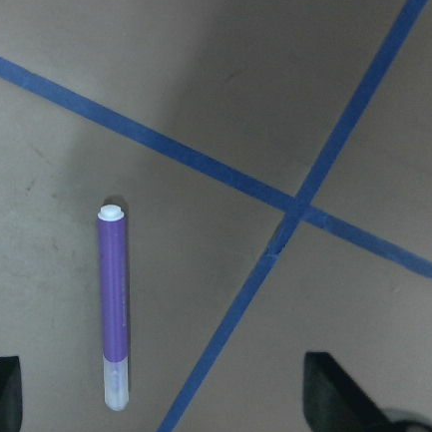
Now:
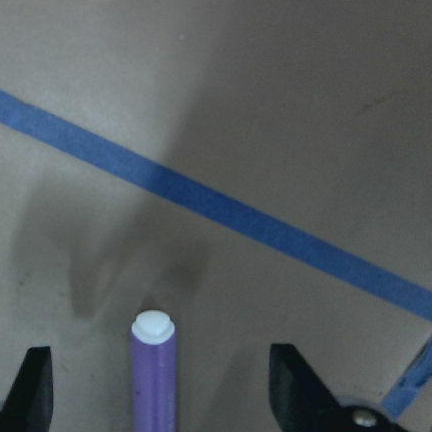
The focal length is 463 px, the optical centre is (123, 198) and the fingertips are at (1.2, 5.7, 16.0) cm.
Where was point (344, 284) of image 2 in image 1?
[227, 186]
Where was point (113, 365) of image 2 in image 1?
[86, 244]
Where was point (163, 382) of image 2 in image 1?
[117, 246]
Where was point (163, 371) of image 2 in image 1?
[116, 239]
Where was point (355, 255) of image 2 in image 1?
[232, 167]
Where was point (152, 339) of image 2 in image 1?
[110, 219]
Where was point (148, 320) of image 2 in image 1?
[107, 209]
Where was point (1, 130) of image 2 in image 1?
[17, 89]
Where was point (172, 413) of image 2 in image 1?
[123, 270]
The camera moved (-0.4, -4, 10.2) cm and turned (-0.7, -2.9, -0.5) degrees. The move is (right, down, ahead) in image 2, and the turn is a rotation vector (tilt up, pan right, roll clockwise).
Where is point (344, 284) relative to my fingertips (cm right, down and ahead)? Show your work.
Same point in image 1: (227, 186)
Lens distortion: small
With the camera's turn undone = (227, 186) rotated by (0.7, 2.9, 0.5) degrees = (252, 181)
Parallax in y = 181 − 284 = -103 px
Pixels from centre = 181 − 198 = -17 px
Depth = (focal length × move down − pixels from centre × move ahead) / parallax = (463 × (-4) − (-17) × 10.2) / (-103) = (-1852 − (-173.4)) / (-103) = -1678.6 / (-103) = 16.3 cm
Right of the camera = (x − centre x) × depth / focal length = (344 − 123) × 16.3 / 463 = 7.8 cm
Down from the camera = (y − centre y) × depth / focal length = (284 − 198) × 16.3 / 463 = 3.0 cm
Offset = (right, down, depth) − fingertips = (7.8, 3.0, 16.3) − (1.2, 5.7, 16.0) = (6.6, -2.7, 0.3) cm
Between the fingers? no
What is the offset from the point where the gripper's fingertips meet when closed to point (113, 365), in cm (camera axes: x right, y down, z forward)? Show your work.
Same point in image 1: (86, 244)
Lens distortion: small
With the camera's turn undone = (86, 244) rotated by (0.7, 2.9, 0.5) degrees = (109, 238)
Parallax in y = 238 − 365 = -127 px
Pixels from centre = 238 − 198 = 40 px
Depth = (focal length × move down − pixels from centre × move ahead) / parallax = (463 × (-4) − 40 × 10.2) / (-127) = (-1852 − 408) / (-127) = -2260 / (-127) = 17.8 cm
Right of the camera = (x − centre x) × depth / focal length = (113 − 123) × 17.8 / 463 = -0.4 cm
Down from the camera = (y − centre y) × depth / focal length = (365 − 198) × 17.8 / 463 = 6.4 cm
Offset = (right, down, depth) − fingertips = (-0.4, 6.4, 17.8) − (1.2, 5.7, 16.0) = (-1.6, 0.7, 1.8) cm
Between the fingers? no
